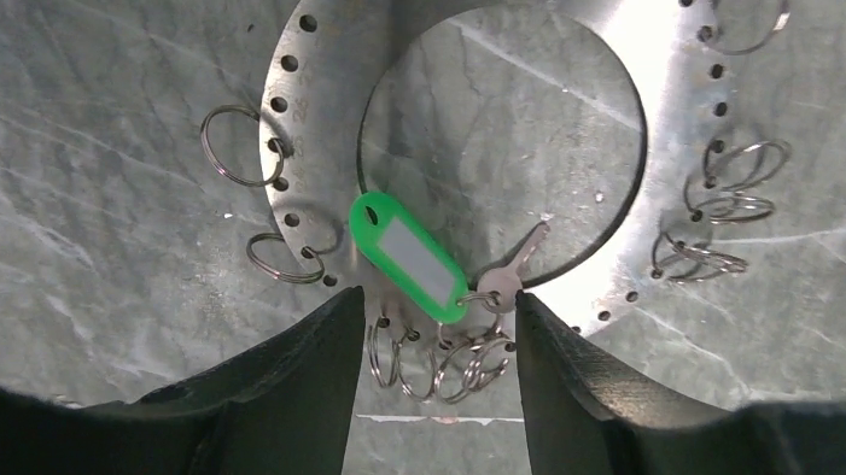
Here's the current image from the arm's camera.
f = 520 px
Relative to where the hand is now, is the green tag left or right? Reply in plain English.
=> My answer: left.
